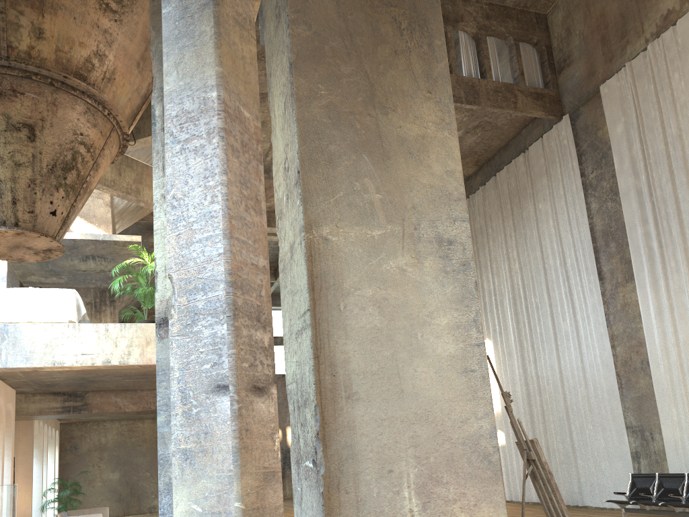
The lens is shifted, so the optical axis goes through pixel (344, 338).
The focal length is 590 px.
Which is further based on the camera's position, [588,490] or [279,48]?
[588,490]

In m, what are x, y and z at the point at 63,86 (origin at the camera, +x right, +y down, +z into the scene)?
(-2.42, -2.17, 5.10)

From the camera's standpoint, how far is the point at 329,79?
3.61m

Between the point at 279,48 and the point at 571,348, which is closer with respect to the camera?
the point at 279,48

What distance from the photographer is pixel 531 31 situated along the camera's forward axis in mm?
13923

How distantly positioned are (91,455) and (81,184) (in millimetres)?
20846

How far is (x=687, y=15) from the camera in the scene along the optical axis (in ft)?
34.1

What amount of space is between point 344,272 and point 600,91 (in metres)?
11.5

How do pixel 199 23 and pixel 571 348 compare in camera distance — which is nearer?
pixel 199 23

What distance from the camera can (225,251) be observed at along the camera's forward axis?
2.37 m

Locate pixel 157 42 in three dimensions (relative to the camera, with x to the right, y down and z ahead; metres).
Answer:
(-1.48, -2.33, 4.66)

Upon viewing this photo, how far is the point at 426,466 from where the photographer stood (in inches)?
129

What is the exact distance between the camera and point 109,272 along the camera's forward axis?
13.7 m

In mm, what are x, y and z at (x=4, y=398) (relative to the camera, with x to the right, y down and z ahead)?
(-7768, 1378, 13505)

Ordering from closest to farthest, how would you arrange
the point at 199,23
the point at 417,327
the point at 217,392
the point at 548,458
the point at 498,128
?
the point at 217,392 < the point at 199,23 < the point at 417,327 < the point at 548,458 < the point at 498,128

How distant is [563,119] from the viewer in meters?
13.4

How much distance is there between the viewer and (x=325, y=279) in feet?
10.9

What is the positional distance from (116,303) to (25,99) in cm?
1785

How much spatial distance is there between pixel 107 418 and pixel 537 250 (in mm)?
17524

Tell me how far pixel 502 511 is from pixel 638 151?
411 inches

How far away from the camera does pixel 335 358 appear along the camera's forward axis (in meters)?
3.23

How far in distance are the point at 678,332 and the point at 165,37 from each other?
417 inches

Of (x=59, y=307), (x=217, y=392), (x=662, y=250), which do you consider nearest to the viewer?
(x=217, y=392)
